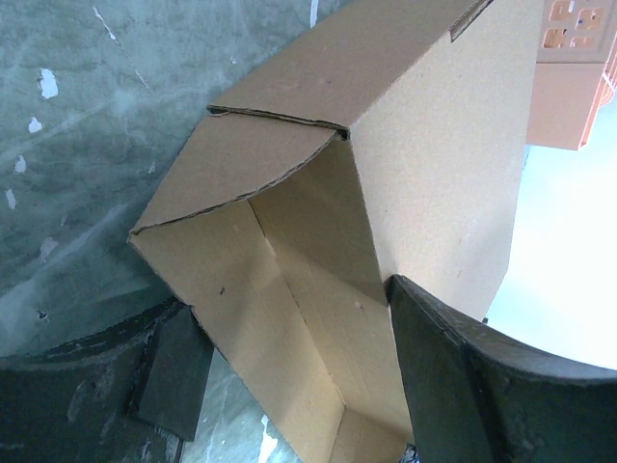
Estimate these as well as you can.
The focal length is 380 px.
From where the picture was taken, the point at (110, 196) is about 11.4 cm away.
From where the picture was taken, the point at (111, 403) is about 7.5 cm away.
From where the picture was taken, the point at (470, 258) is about 21.5 cm away.
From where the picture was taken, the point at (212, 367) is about 17.0 cm away.
